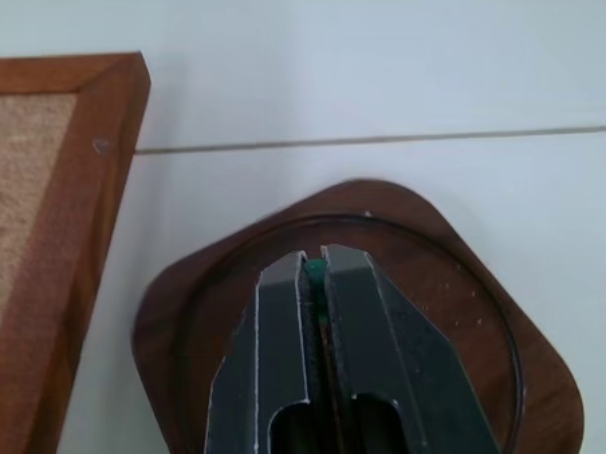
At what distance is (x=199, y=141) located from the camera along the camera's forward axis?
7.00 inches

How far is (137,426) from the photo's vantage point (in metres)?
0.12

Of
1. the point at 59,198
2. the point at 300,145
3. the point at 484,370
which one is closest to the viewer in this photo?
the point at 484,370

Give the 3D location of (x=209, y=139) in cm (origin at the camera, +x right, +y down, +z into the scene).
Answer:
(-3.2, -2.9, 17.9)

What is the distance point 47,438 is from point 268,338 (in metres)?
0.08

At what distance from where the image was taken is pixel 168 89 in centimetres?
19.0

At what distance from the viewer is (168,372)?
0.13 meters

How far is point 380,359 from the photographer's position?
6.6 centimetres

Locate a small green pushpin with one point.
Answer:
[317, 273]

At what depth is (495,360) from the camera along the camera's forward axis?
126 mm

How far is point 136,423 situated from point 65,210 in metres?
0.06

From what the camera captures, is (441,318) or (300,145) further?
(300,145)

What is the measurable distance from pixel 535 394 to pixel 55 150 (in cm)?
15.0

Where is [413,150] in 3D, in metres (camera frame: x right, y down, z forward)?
(0.036, -0.025, 0.182)

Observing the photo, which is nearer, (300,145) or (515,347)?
(515,347)

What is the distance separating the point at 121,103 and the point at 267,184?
0.06m

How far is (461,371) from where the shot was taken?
2.57 inches

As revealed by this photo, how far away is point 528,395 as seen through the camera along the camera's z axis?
0.13 metres
